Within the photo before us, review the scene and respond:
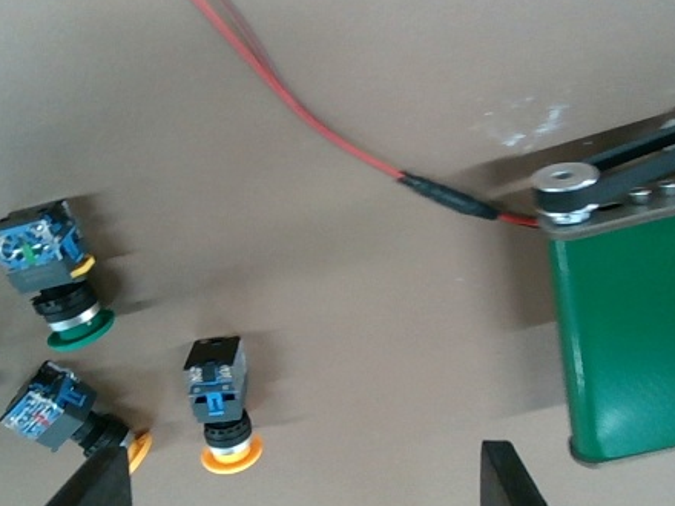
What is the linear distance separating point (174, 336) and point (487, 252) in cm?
19.8

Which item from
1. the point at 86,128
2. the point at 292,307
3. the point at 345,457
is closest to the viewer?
the point at 86,128

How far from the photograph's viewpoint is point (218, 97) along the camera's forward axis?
30.2 cm

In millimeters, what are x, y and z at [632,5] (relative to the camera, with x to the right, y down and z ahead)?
(146, -122, 285)

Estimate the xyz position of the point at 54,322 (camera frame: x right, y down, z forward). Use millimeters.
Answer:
(-155, 38, 329)

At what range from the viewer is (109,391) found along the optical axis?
393 mm

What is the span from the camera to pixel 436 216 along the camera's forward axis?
338 mm

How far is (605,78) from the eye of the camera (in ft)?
0.992

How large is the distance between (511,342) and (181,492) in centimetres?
25.9

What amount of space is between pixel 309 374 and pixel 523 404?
5.86 inches

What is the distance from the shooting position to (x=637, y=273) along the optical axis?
0.921 feet

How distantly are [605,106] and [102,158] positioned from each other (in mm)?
269

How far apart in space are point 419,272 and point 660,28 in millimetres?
180

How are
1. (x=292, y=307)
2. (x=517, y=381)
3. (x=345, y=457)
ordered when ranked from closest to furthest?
(x=292, y=307)
(x=517, y=381)
(x=345, y=457)

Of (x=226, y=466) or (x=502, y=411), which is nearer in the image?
(x=226, y=466)

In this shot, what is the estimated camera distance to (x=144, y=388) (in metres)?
0.392

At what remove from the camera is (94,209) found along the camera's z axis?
33.1 centimetres

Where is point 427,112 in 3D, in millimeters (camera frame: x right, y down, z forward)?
(47, -74, 309)

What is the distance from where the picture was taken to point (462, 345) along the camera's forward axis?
38.1 cm

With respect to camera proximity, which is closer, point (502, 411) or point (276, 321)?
point (276, 321)

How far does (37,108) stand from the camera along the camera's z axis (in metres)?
0.302

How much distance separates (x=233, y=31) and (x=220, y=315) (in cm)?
16.7

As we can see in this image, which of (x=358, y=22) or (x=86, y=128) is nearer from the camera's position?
(x=358, y=22)
